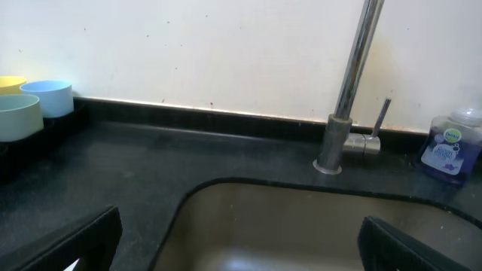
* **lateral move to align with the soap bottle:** right 322 mm
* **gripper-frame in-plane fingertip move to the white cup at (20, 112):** left 321 mm and down 61 mm
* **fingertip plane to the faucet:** 261 mm
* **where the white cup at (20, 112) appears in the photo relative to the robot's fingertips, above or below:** above
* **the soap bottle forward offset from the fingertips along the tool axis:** 258 mm
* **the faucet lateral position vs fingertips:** right 153 mm
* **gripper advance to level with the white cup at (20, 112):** 249 mm
